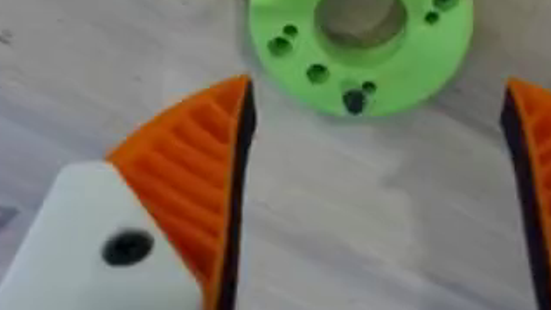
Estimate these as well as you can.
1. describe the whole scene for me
The gripper is open over a pale, streaked surface, with an orange ribbed finger on each side. A bright green round part with a big center hole and several smaller holes sits near the top, partly cut off by the frame. The image is a bit blurry.
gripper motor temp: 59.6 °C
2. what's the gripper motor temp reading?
59.6 °C
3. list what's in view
A green ring-shaped part with holes, two orange gripper fingers with dark inner edges, a white gripper part, and a pale grey streaked surface.
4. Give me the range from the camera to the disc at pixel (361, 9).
0.252 m
